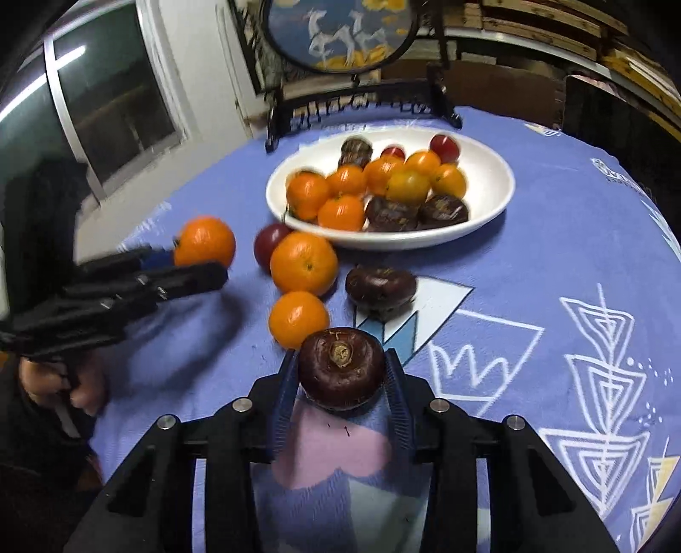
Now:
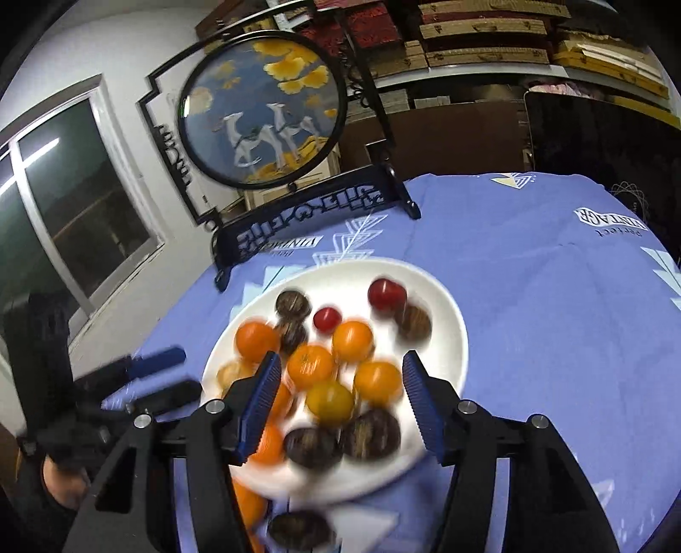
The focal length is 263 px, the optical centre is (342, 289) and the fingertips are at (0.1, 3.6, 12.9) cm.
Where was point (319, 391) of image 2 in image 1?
[400, 176]
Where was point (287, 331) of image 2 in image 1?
[356, 156]
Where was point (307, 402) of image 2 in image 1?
[387, 186]
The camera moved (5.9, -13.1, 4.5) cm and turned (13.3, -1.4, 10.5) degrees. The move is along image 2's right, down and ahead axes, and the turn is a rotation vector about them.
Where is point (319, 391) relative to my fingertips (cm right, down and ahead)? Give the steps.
Same point in image 1: (400, 176)
Lens distortion: too large to triangulate
Depth by eye: about 18.3 cm
Right of the camera: about -1.7 cm
Down from the camera: about 7.5 cm
Offset = (right, down, depth) - fingertips = (-1.7, 7.5, 18.3) - (0.1, 3.6, 12.9) = (-1.8, 3.9, 5.4) cm
Between the fingers? no
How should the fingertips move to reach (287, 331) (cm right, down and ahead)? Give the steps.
Same point in image 1: (356, 156)
Lens distortion: too large to triangulate
Depth by eye: about 26.7 cm
Right of the camera: about -5.8 cm
Down from the camera: about 4.3 cm
Offset = (right, down, depth) - fingertips = (-5.8, 4.3, 26.7) - (0.1, 3.6, 12.9) = (-5.9, 0.7, 13.8) cm
Between the fingers? no
